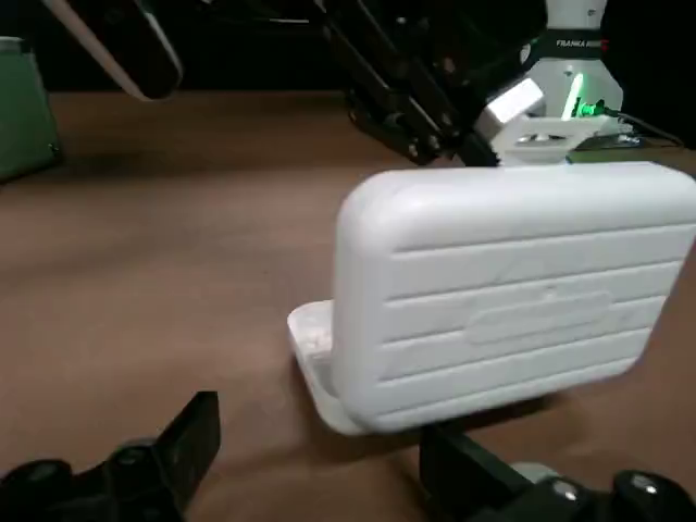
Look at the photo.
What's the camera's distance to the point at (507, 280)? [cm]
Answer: 10.6 centimeters
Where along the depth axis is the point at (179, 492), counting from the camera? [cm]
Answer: 11.0 centimeters
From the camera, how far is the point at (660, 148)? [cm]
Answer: 62.6 centimeters
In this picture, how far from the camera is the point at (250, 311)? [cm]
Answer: 22.4 centimeters
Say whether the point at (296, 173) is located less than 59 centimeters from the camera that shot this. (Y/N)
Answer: Y
